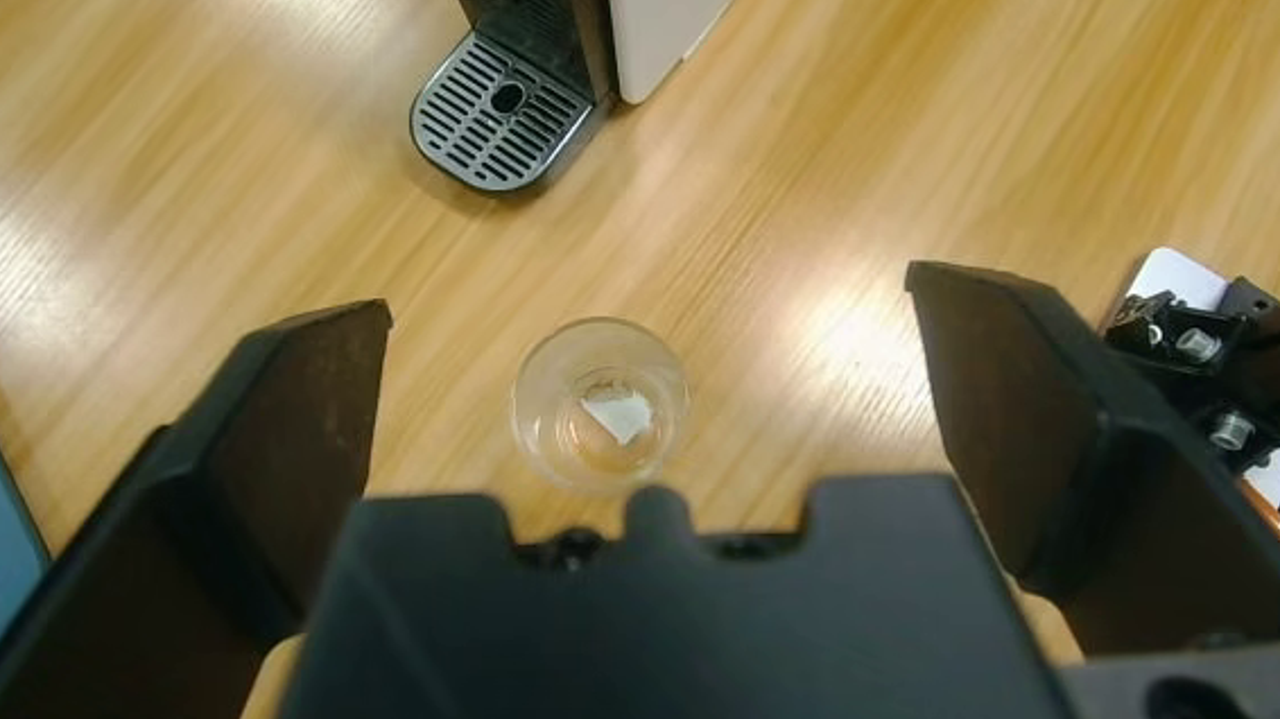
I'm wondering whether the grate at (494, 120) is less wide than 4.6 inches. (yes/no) Yes.
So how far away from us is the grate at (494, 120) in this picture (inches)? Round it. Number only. 14
